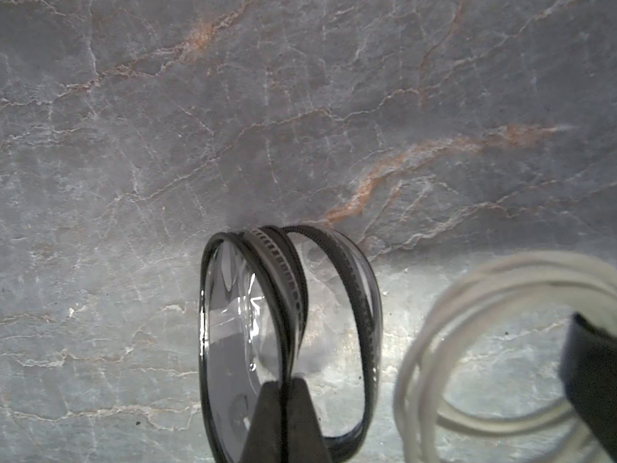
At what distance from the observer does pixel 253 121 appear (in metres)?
0.151

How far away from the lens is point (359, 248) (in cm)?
16.1

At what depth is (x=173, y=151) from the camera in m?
0.153

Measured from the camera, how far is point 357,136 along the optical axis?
0.499ft

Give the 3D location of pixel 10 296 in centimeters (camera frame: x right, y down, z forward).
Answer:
(-19.6, 4.0, 16.7)

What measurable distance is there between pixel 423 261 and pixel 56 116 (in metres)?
0.219

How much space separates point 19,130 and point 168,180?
94 mm

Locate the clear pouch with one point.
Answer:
(240, 329)

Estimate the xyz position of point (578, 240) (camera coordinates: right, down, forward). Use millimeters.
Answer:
(133, 5, 160)

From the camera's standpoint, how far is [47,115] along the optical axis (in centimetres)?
15.0

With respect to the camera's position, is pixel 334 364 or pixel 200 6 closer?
pixel 200 6

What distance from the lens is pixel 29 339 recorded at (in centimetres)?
17.1

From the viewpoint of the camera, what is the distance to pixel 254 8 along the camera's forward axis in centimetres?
14.3

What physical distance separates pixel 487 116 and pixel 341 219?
0.083 m

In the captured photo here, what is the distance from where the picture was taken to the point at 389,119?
0.151 metres

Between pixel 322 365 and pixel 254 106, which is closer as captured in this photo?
pixel 254 106

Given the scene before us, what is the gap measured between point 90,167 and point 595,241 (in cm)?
27.1
